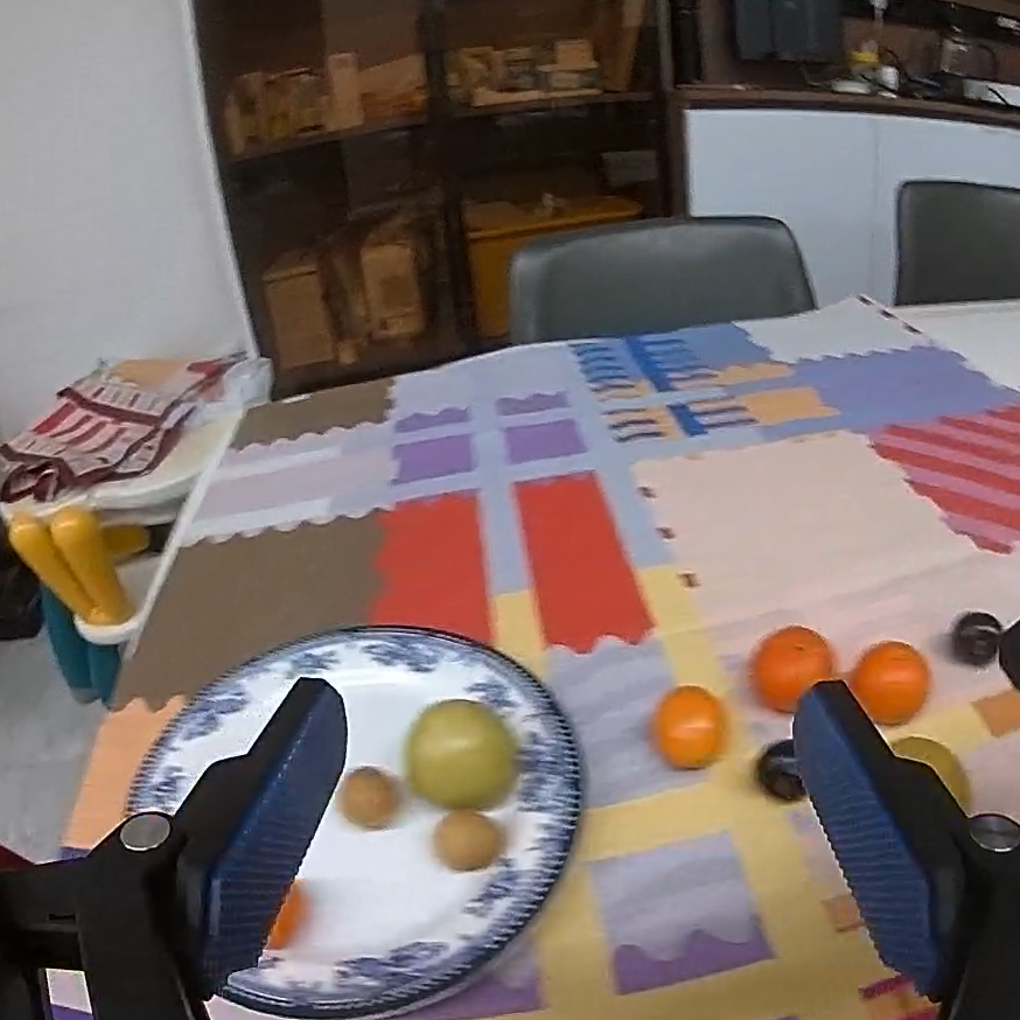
**Which is horizontally closer to the image's right edge, the green apple or the small orange near <691, 721>?**
The small orange.

**To drag the smaller oval orange fruit near <795, 658> away from the green apple, should I pull it rightward in the picture?**
Yes.

**If I push the smaller oval orange fruit near <795, 658> from its left side, will it move away from the centre or toward the centre of the photo?**
Away from the centre.

**Pushing the small orange near <691, 721> rightward: does that bring it nearer the image centre?**
No.

